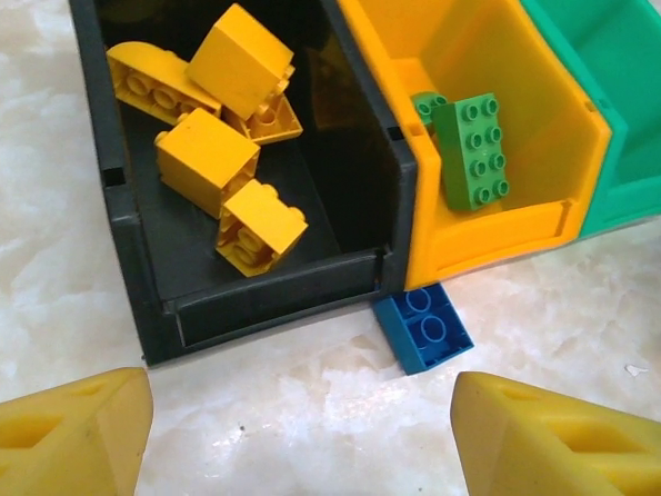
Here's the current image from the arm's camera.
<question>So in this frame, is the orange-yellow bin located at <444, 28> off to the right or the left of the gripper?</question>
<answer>Right</answer>
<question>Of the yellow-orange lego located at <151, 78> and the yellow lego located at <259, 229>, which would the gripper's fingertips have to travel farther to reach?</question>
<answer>The yellow-orange lego</answer>
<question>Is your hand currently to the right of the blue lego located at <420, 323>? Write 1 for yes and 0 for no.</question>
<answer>0</answer>
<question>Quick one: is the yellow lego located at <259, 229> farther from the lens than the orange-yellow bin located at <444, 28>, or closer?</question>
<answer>Closer</answer>
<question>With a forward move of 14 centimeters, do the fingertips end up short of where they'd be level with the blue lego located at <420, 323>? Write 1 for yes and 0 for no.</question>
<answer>0</answer>
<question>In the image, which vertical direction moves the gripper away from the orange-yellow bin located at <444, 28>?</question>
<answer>Down</answer>
